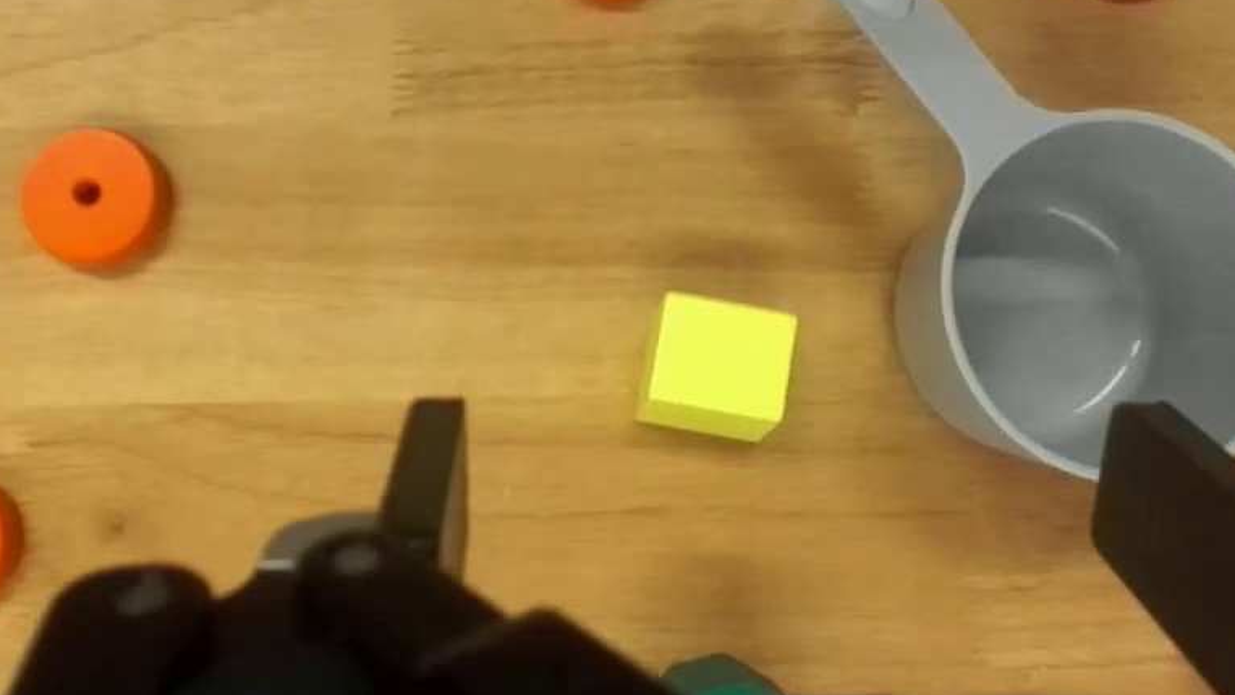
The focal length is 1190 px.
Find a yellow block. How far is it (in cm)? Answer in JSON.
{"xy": [717, 366], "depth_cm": 29.5}
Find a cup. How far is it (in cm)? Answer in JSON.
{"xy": [936, 366], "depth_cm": 28.6}
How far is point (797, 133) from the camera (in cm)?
33.2
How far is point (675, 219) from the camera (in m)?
0.328
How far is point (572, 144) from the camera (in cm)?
32.9
